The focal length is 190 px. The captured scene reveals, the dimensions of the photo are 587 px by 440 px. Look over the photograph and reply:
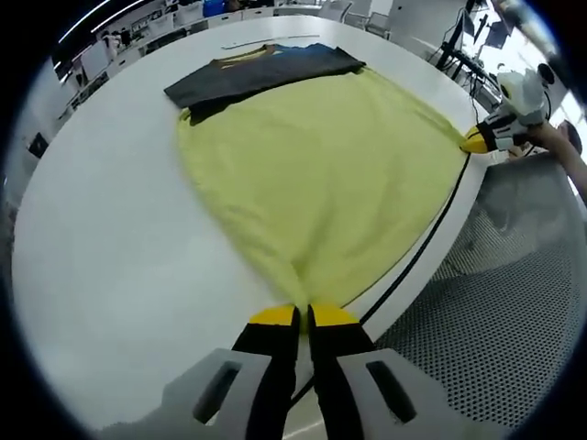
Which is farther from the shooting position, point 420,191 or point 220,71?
point 220,71

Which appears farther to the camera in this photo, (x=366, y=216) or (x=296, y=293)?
(x=366, y=216)

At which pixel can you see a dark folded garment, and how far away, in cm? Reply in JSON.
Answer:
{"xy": [261, 71], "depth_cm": 23.3}

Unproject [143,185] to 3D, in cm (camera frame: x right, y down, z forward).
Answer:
(-16.1, -3.6, 14.6)

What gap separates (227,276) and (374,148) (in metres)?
0.181

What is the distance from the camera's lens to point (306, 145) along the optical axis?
0.173 m

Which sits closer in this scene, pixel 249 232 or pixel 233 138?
pixel 249 232

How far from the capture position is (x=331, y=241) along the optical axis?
14.0cm

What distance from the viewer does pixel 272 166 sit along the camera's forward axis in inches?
6.31

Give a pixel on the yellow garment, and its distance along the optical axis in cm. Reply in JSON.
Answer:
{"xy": [321, 165], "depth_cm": 16.5}

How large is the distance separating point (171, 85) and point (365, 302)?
416mm

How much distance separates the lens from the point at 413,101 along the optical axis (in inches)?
9.69

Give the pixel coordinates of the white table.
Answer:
[101,238]

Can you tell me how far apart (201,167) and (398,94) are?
317 mm

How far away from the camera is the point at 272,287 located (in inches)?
4.88

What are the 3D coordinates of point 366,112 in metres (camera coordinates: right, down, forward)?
(0.081, -0.139, 0.209)

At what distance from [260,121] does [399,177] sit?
0.154 metres

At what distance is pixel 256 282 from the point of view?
0.125 m

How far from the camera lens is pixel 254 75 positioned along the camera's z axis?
22.6cm

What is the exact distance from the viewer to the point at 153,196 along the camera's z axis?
0.142 m
